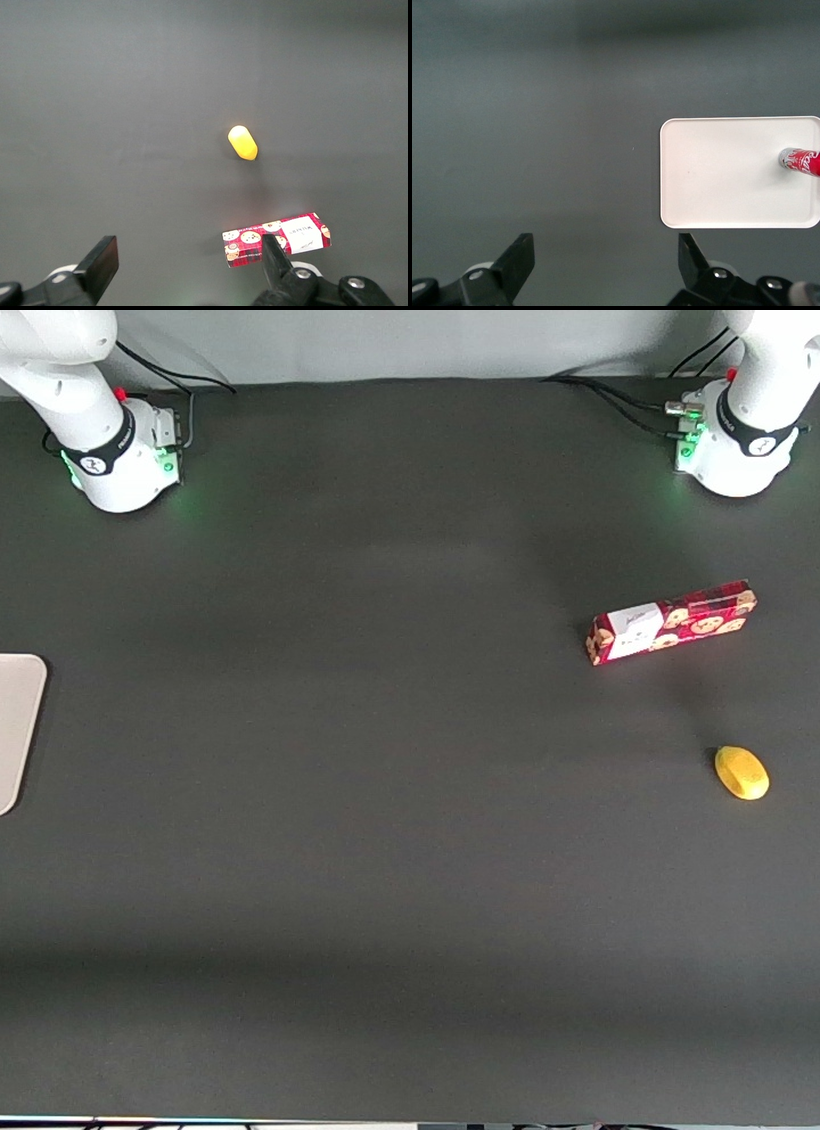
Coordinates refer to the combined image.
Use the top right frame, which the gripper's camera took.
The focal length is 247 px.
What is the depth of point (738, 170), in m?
0.59
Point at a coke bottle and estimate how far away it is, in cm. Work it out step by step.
Position in the image: (801, 161)
Endpoints: (798, 171), (801, 149)
Size in the image = √((801 - 798)² + (171 - 149)²) = 22 px
Real size ≈ 4.7 cm
Depth = focal length · real size / size in the image = 247 · 4.7 / 22 = 52.8 cm
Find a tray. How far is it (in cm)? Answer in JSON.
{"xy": [718, 179], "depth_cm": 59.5}
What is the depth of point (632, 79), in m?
0.59
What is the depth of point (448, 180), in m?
0.64
